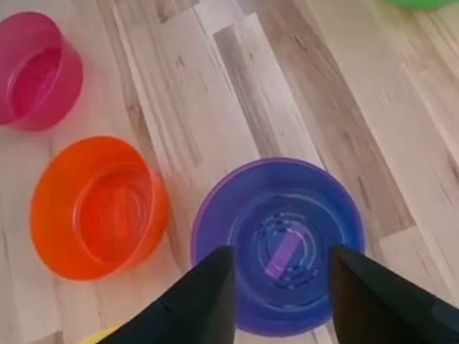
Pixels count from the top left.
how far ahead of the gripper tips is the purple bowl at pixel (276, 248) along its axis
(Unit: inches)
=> 7.9
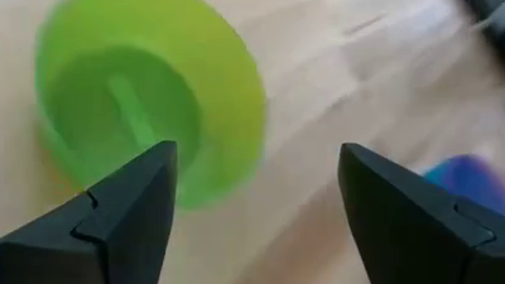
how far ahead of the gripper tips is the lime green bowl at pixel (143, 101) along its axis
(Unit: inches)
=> 4.8
